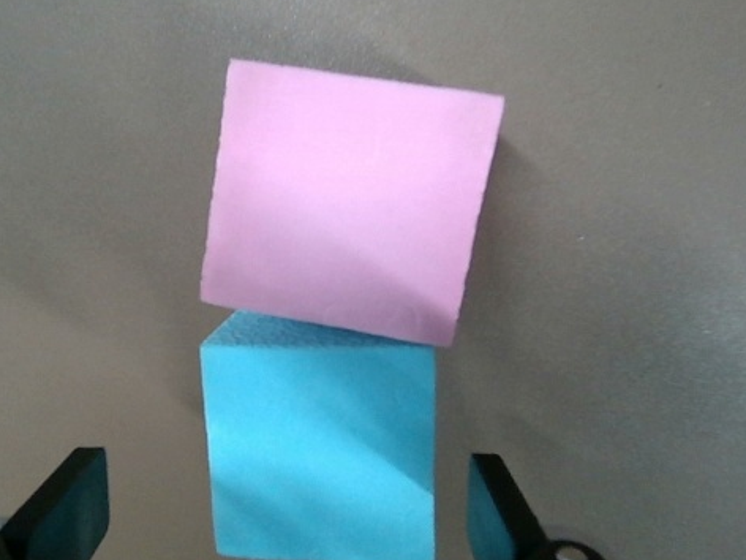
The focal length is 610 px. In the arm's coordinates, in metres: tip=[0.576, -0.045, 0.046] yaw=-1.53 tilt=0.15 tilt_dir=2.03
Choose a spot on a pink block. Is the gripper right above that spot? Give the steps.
Pink block: at (351, 222)
Going straight down, the gripper lands at: (288, 483)
Gap right in the image: about 0.019 m
Gap up in the image: about 0.071 m
Image right, in the arm's axes = (cos(yaw), sin(yaw)) = (cos(-1.53), sin(-1.53)) = (0.041, -0.999)
Image up, in the arm's axes = (-sin(yaw), cos(yaw)) = (0.999, 0.041)
Move = gap right * image right + gap up * image up = 0.019 * (0.041, -0.999) + 0.071 * (0.999, 0.041) = (0.072, -0.016) m
Goal = tip + move = (0.576, -0.045) + (0.072, -0.016) = (0.648, -0.061) m
Distance to move = sqrt(0.072^2 + (-0.016)^2) = 0.074 m
Lined up (within 0.02 m)? 0.074 >= 0.02, so no
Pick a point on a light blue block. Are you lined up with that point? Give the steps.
Light blue block: at (318, 450)
Going straight down, the gripper lands at: (288, 483)
Gap right in the image: about 0.010 m
Gap up in the image: about 0.013 m
Image right, in the arm's axes = (cos(yaw), sin(yaw)) = (cos(-1.53), sin(-1.53)) = (0.041, -0.999)
Image up, in the arm's axes = (-sin(yaw), cos(yaw)) = (0.999, 0.041)
Move = gap right * image right + gap up * image up = 0.010 * (0.041, -0.999) + 0.013 * (0.999, 0.041) = (0.013, -0.009) m
Goal = tip + move = (0.576, -0.045) + (0.013, -0.009) = (0.589, -0.054) m
Distance to move = sqrt(0.013^2 + (-0.009)^2) = 0.016 m
Lined up (within 0.02 m)? 0.016 < 0.02, so yes
